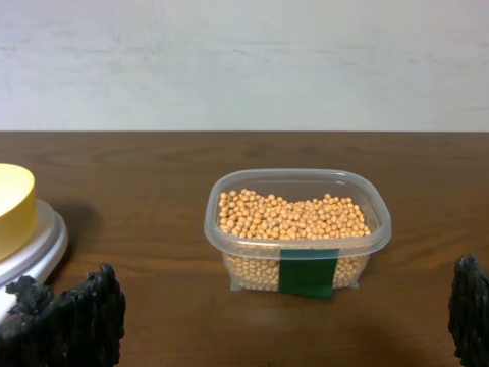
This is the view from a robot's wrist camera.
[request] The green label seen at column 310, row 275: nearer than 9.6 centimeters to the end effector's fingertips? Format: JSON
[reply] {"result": false}
